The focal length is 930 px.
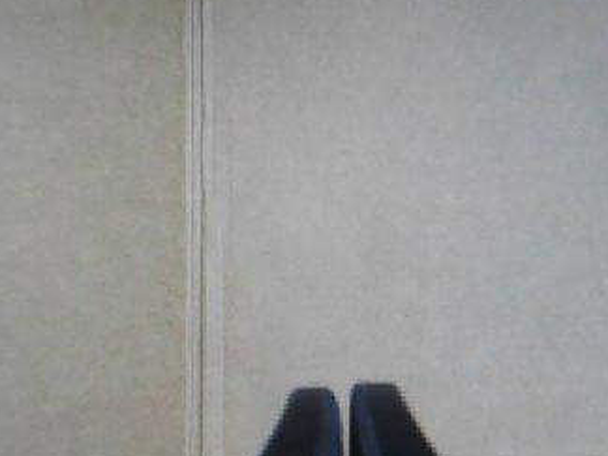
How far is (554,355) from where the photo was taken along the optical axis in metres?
0.27

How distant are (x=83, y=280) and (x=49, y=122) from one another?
44 millimetres

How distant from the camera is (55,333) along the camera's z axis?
0.25m

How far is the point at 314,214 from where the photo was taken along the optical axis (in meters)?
0.26

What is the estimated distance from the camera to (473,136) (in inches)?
10.63

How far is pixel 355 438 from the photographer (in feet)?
0.33

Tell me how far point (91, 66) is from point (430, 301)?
116 millimetres

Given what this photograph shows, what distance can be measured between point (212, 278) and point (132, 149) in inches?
1.67

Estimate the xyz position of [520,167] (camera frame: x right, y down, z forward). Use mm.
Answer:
(64, -18, 271)

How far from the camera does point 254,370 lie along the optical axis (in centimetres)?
25.8

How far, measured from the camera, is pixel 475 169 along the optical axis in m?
0.27

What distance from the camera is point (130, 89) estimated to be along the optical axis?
0.856ft

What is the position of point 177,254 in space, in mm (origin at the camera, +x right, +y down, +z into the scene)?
(-35, 7, 258)

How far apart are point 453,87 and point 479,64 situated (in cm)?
1.1

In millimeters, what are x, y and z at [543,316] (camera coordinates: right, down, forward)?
(69, 26, 267)

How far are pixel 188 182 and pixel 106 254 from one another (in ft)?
0.10

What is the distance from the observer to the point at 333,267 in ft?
0.86
